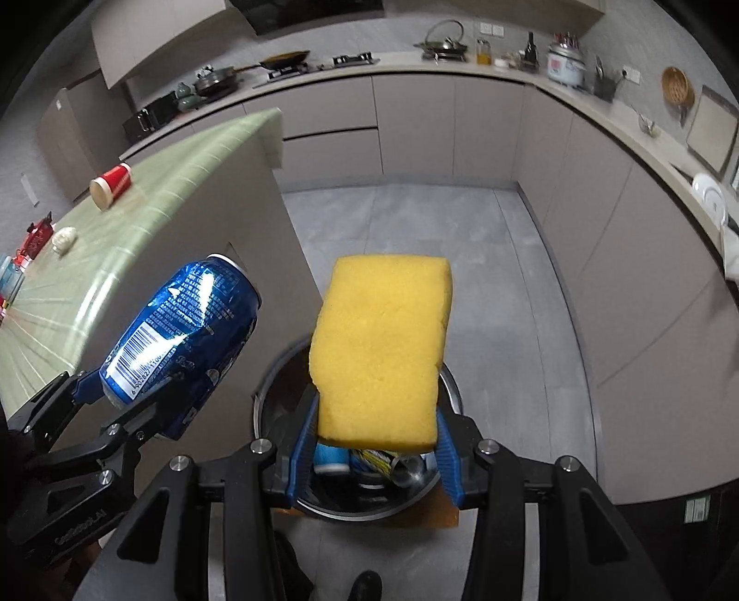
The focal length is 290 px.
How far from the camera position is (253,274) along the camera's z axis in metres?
0.51

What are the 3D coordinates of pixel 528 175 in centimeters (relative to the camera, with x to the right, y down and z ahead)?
(89.9, -81.3, 128.9)

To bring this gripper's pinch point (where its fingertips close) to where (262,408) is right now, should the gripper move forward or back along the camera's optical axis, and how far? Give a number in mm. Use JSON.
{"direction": "forward", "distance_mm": 177}

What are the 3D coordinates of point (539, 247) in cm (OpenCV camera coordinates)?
(89.1, -37.1, 127.6)

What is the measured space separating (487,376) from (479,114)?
1344 mm

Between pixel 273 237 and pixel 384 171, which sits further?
pixel 384 171

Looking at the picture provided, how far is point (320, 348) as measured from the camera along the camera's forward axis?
120mm

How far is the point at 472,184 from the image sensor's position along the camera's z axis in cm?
158.3

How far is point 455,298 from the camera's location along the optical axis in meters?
1.17

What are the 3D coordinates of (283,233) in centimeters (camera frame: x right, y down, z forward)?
(-21.0, -20.1, 63.3)

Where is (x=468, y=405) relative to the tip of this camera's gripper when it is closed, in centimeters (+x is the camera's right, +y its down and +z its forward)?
(33.9, 27.0, 78.8)

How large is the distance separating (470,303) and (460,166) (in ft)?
3.06

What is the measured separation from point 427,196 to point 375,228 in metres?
0.43

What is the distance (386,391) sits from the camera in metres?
0.10

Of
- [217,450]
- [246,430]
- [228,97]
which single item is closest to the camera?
[217,450]

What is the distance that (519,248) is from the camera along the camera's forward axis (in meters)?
1.28

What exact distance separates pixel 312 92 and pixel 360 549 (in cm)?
203.9

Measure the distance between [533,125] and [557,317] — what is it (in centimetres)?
101.1

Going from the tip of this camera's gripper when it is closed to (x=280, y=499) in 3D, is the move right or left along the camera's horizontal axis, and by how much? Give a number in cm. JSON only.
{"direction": "left", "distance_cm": 2.6}

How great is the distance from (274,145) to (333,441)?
1.938 ft

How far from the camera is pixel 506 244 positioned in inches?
51.41

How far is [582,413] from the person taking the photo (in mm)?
815

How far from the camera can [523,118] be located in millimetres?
1096

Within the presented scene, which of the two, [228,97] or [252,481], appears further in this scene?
[228,97]

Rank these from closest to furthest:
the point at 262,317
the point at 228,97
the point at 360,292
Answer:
the point at 360,292 < the point at 262,317 < the point at 228,97

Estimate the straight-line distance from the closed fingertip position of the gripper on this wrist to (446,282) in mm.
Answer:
65

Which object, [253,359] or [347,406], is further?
[253,359]
